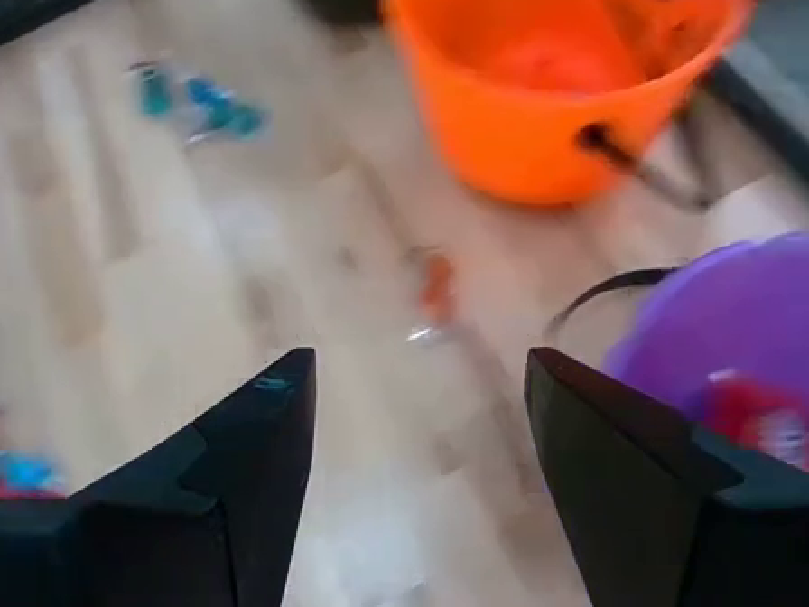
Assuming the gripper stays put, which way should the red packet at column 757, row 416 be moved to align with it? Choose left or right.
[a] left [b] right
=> a
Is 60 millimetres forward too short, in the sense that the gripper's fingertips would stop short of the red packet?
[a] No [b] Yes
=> b
